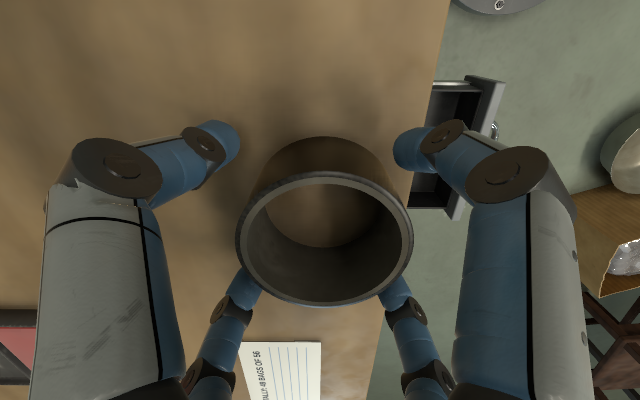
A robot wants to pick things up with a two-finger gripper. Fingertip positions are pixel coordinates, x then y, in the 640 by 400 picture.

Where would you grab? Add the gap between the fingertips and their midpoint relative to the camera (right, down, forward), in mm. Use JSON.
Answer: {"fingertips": [[230, 215], [284, 214]], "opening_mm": 31, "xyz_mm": [-35, 9, 149]}

